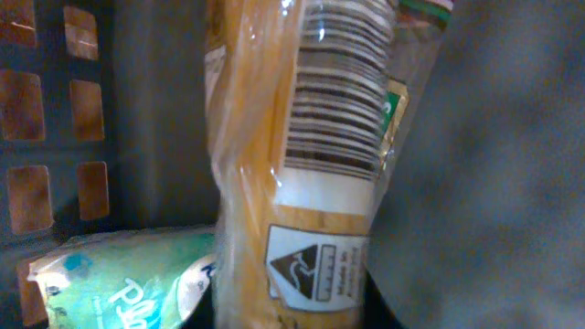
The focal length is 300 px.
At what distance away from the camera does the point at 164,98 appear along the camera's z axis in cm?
14.3

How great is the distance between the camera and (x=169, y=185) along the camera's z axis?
14.9 centimetres

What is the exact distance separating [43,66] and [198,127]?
0.220 ft

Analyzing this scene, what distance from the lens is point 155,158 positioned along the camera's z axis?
0.482ft

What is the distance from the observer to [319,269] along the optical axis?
61mm

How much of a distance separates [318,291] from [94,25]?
0.507ft

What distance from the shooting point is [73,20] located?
131 mm

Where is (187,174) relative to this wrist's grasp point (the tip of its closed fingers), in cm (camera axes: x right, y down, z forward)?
(-5.2, -2.9, 5.2)

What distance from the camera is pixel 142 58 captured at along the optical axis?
0.140m

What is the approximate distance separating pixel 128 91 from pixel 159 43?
2.8 centimetres

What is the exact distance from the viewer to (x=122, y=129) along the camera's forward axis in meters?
0.146

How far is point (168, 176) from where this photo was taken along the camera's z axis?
0.486 ft

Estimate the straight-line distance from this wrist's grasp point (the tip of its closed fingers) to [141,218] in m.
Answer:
0.095

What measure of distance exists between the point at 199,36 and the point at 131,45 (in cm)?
3.4

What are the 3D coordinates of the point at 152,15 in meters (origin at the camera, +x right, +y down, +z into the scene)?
(-0.065, -0.069, 0.136)

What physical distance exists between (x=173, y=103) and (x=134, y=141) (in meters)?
0.027

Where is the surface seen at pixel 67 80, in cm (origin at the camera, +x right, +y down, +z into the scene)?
(-10.1, -3.7, 13.0)

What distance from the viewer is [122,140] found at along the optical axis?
0.146m

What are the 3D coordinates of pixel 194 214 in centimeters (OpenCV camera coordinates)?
(-5.0, 2.5, 14.9)
